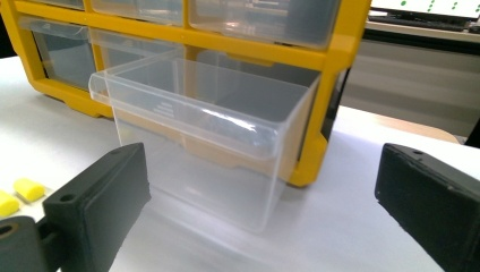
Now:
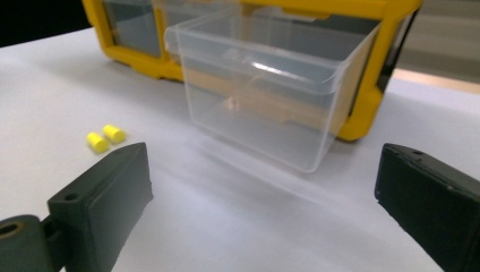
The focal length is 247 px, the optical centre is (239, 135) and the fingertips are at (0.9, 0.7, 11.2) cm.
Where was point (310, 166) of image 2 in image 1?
[258, 225]
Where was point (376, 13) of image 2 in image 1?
[316, 65]
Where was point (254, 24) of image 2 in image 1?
[199, 67]
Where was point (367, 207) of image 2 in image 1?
[322, 265]
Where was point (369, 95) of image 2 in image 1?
[315, 142]
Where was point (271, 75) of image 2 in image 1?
[208, 134]
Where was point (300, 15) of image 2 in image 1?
[246, 60]
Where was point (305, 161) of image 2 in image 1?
[252, 219]
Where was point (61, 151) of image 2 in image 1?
out of view
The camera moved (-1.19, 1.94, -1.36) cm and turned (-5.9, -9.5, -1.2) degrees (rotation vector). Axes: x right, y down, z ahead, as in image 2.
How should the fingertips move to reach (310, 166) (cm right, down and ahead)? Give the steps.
Same point in image 1: (258, 225)
Lens distortion: small
Without the rotation = (258, 225) rotated by (5.9, 9.5, 1.2) degrees = (297, 200)
Parallax in y = 200 - 166 = 34 px
Pixels from centre = 200 - 135 = 65 px
Depth = (focal length × move down - pixels from centre × move ahead) / parallax = (247 × 1.94 - 65 × (-1.36)) / 34 = (479.18 - (-88.4)) / 34 = 567.58 / 34 = 16.7 cm
Right of the camera = (x - centre x) × depth / focal length = (310 - 239) × 16.7 / 247 = 4.8 cm
Down from the camera = (y - centre y) × depth / focal length = (166 - 135) × 16.7 / 247 = 2.1 cm
From the fingertips = (right, down, depth) - fingertips = (4.8, 2.1, 16.7) - (0.9, 0.7, 11.2) = (3.9, 1.4, 5.5) cm
Is that point where the fingertips would close? no
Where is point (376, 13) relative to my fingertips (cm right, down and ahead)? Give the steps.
Same point in image 1: (316, 65)
Lens distortion: small
Without the rotation = (316, 65) rotated by (5.9, 9.5, 1.2) degrees = (370, 33)
Parallax in y = 33 - 13 = 20 px
Pixels from centre = 33 - 135 = -102 px
Depth = (focal length × move down - pixels from centre × move ahead) / parallax = (247 × 1.94 - (-102) × (-1.36)) / 20 = (479.18 - 138.72) / 20 = 340.46 / 20 = 17.0 cm
Right of the camera = (x - centre x) × depth / focal length = (376 - 239) × 17.0 / 247 = 9.4 cm
Down from the camera = (y - centre y) × depth / focal length = (13 - 135) × 17.0 / 247 = -8.4 cm
From the fingertips = (right, down, depth) - fingertips = (9.4, -8.4, 17.0) - (0.9, 0.7, 11.2) = (8.5, -9.1, 5.8) cm
Is that point where the fingertips would close? no
